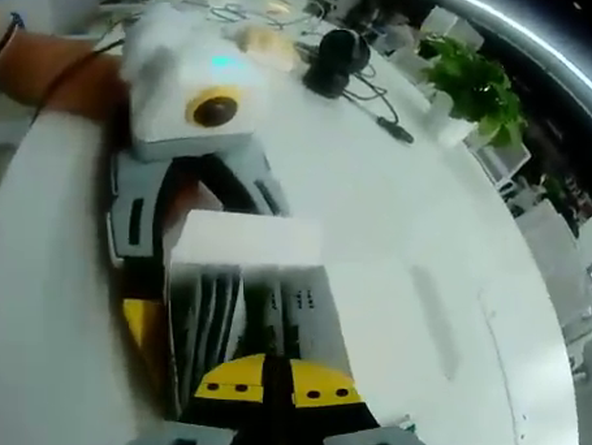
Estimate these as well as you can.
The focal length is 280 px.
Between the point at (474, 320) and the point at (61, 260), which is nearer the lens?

point at (61, 260)

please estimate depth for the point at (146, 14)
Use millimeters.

95

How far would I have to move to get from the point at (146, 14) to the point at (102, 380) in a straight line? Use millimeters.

203

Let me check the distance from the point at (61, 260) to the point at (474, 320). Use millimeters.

453

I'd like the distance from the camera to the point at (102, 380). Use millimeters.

111

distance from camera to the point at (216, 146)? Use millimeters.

157

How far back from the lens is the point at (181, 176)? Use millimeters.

160

